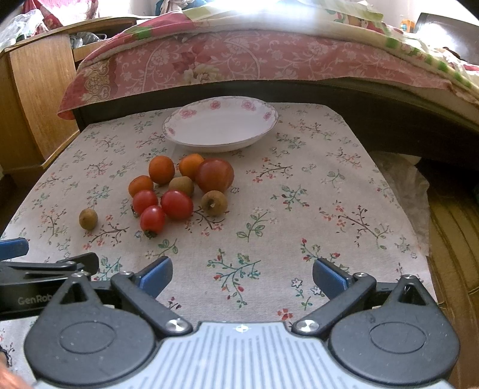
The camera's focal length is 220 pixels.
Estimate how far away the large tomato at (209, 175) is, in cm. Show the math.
Actual size ≈ 4.1 cm
Endpoints: (196, 175), (234, 176)
Size in the image = sqrt((234 - 196)^2 + (176 - 175)^2) = 38 px
Depth = focal length * actual size / size in the image = 220 * 4.1 / 38 = 23.7 cm
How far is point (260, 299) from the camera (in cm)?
17.3
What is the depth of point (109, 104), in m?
0.420
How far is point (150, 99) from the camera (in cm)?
42.4
